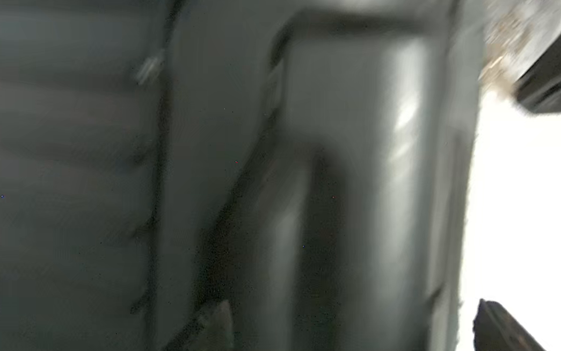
Range to the spot at (514, 71) in metres? Tell me briefly.

Maybe 0.229 m.

Calculate the distance from the spot at (525, 170) to the spot at (521, 40). Give it in metres. Tell me briefly.

Estimated: 0.090 m.

Camera-to-spot at (545, 123) range in metres? Tell me briefly.

Estimated at 0.224 m.

